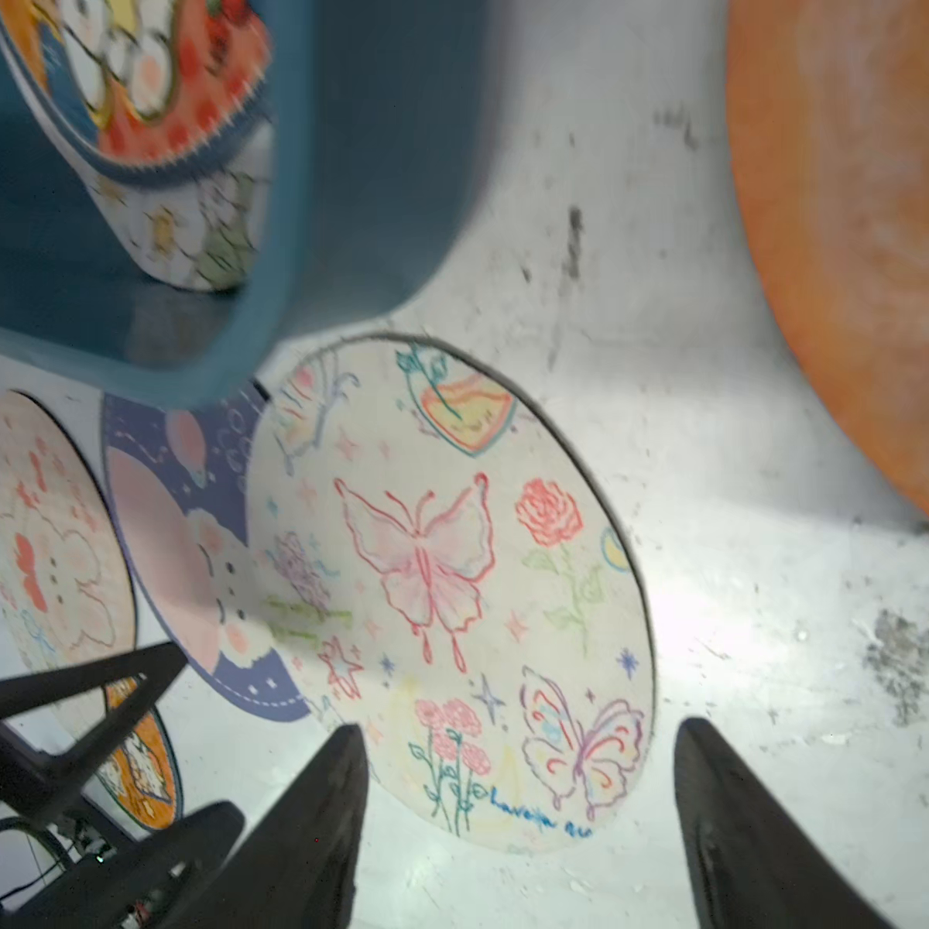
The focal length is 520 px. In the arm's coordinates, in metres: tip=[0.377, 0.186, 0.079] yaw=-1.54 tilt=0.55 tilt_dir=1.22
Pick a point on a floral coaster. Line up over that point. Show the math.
Floral coaster: at (456, 605)
Going straight down, the gripper lands at: (630, 595)
Error right in the image ≈ -0.061 m
Error up in the image ≈ -0.020 m
Image right, in the arm's axes = (cos(yaw), sin(yaw)) = (cos(-1.54), sin(-1.54)) = (0.031, -1.000)
Image up, in the arm's axes = (-sin(yaw), cos(yaw)) = (1.000, 0.031)
Move = error right * image right + error up * image up = -0.061 * (0.031, -1.000) + (-0.020) * (1.000, 0.031) = (-0.022, 0.060) m
Target = tip + move = (0.377, 0.186) + (-0.022, 0.060) = (0.355, 0.246) m
Length of the move = sqrt((-0.022)^2 + 0.060^2) = 0.064 m
Lined up before moving (within 0.02 m)? 0.064 >= 0.02, so no
